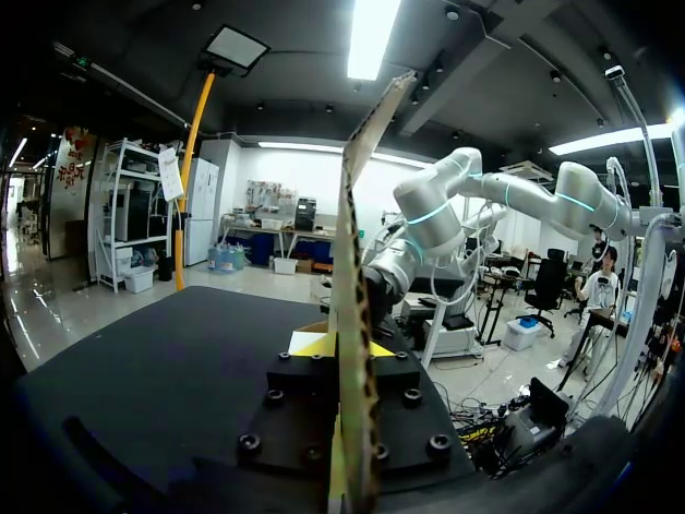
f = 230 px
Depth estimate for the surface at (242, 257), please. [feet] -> 12.2 feet
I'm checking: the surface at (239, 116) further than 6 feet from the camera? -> yes
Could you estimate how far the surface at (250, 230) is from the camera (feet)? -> 14.0 feet
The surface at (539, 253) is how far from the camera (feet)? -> 14.6 feet
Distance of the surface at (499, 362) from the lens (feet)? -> 5.1 feet
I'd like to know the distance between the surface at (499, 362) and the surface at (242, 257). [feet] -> 12.8 feet
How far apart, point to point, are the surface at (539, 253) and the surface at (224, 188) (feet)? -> 25.6 feet
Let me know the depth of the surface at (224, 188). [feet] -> 13.8 feet
